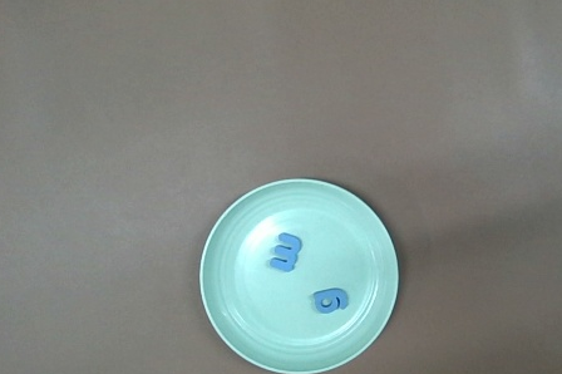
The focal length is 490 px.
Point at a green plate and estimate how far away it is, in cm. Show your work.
Location: (300, 269)
Endpoints: (230, 345), (368, 207)
Size in the image = √((368 - 230)² + (345 - 207)²) = 195 px
True size ≈ 19.9 cm
Distance from the camera = focal length · true size / size in the image = 490 · 19.9 / 195 = 50.0 cm
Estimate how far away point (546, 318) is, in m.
0.539
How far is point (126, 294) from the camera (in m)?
0.505
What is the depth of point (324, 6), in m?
0.500
